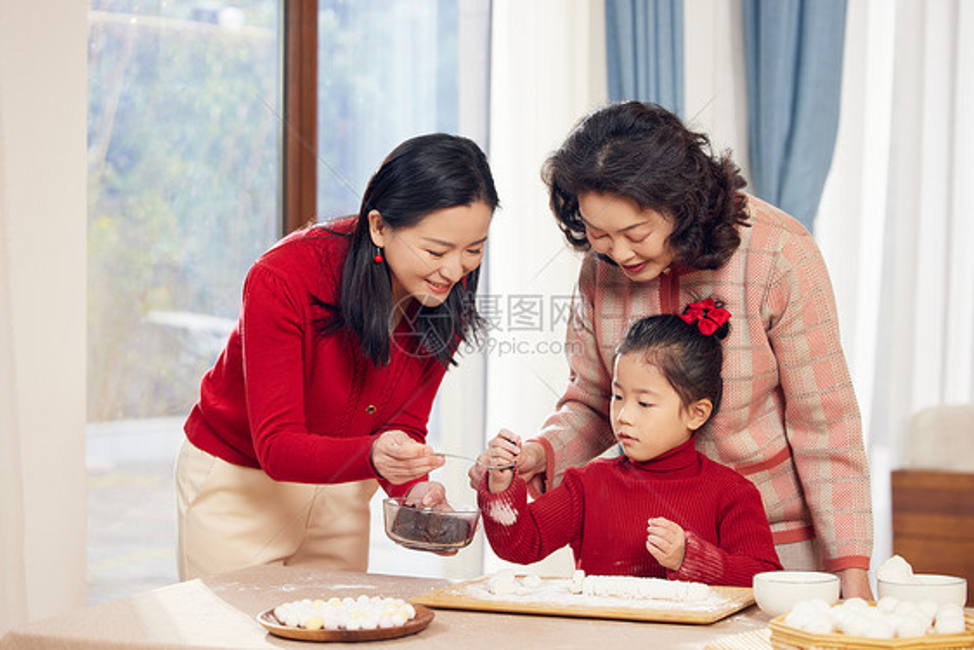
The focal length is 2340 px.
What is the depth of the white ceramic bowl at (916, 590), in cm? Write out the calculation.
Edges: (877, 585), (967, 591)
Actual size ≈ 10.6 cm
Apparent size = √((967 − 877)² + (591 − 585)²) = 90 px
Depth = focal length × actual size ÷ apparent size = 2340 × 10.6 ÷ 90 = 275.6 cm
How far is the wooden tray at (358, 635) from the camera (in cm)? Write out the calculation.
Edges: (258, 623), (433, 619)
Actual size ≈ 20.1 cm
Apparent size = √((433 − 258)² + (623 − 619)²) = 175 px
Depth = focal length × actual size ÷ apparent size = 2340 × 20.1 ÷ 175 = 268.8 cm
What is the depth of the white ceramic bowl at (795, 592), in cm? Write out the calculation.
Edges: (754, 599), (839, 580)
Actual size ≈ 10.3 cm
Apparent size = √((839 − 754)² + (599 − 580)²) = 87 px
Depth = focal length × actual size ÷ apparent size = 2340 × 10.3 ÷ 87 = 277.0 cm
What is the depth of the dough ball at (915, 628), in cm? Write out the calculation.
Edges: (896, 628), (931, 626)
Actual size ≈ 3.9 cm
Apparent size = √((931 − 896)² + (628 − 626)²) = 35 px
Depth = focal length × actual size ÷ apparent size = 2340 × 3.9 ÷ 35 = 260.7 cm
